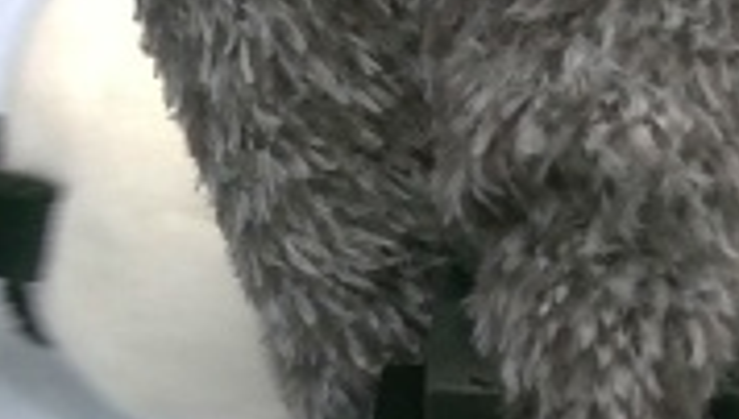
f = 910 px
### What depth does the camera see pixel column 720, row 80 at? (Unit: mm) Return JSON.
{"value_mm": 81}

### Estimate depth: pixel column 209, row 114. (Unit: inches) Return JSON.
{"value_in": 4.2}

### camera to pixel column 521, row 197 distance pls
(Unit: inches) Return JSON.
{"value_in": 3.3}

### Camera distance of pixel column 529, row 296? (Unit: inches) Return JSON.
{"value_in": 3.1}

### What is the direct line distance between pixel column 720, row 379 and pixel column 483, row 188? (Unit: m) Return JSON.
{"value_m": 0.028}

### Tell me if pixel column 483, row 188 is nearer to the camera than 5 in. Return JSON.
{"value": true}

